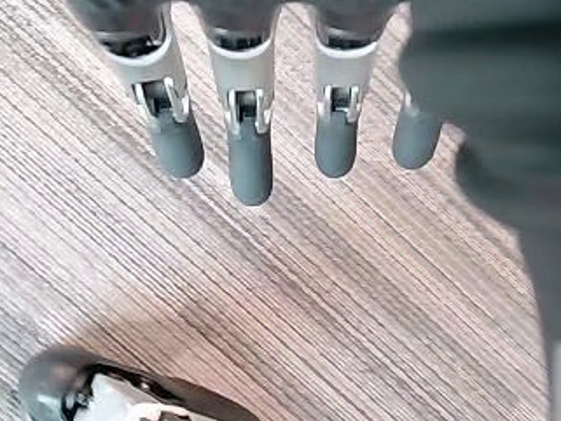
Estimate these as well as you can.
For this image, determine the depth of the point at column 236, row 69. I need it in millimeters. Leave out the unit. 129
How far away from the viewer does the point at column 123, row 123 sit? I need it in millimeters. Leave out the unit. 463
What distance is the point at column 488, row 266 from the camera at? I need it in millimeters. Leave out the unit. 512
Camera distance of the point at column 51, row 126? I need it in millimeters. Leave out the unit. 446
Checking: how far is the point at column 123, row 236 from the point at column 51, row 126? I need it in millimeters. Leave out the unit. 110
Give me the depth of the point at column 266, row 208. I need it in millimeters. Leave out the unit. 470
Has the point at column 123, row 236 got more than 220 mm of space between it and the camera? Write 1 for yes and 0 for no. 1
